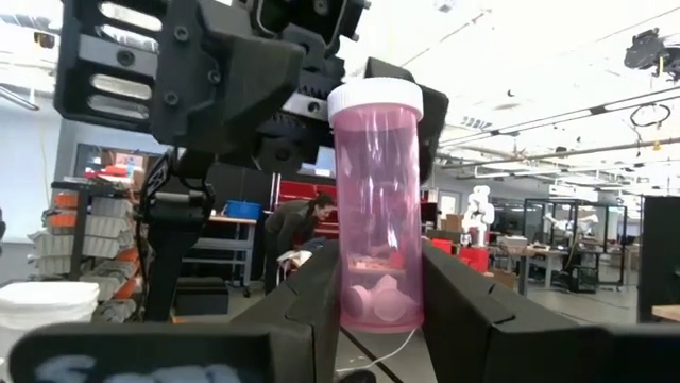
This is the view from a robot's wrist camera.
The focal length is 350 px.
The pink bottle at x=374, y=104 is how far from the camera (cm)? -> 9.1 centimeters.
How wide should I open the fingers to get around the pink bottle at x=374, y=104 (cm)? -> 2.2 centimeters.
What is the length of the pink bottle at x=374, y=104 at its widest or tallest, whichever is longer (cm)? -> 6.6 centimeters.
